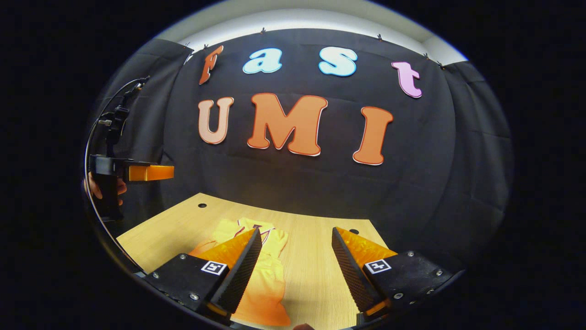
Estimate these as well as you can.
(1) Which is nearest the camera out of the spot at pixel (323, 112) and the spot at pixel (328, 266)?
Solution: spot at pixel (328, 266)
(2) Where along the depth axis is the spot at pixel (267, 257), counting from the camera (cm)?
Solution: 39.4
(3) So how far away from us is the spot at pixel (270, 182) in this picture (cm)?
Solution: 73.2
(4) Give me the range from the camera to the spot at pixel (278, 143). Report lengths in cm.
Solution: 66.3
(5) depth from camera for the spot at pixel (308, 266)
Report lengths in cm.
Solution: 37.8
(6) Work out how far the spot at pixel (390, 115) is from the camera's viewpoint. Report lengths in cm.
Solution: 53.3
(7) Taking depth into account, what's the distance between the spot at pixel (267, 257) and the spot at pixel (278, 143) (cm)?
Solution: 53.4
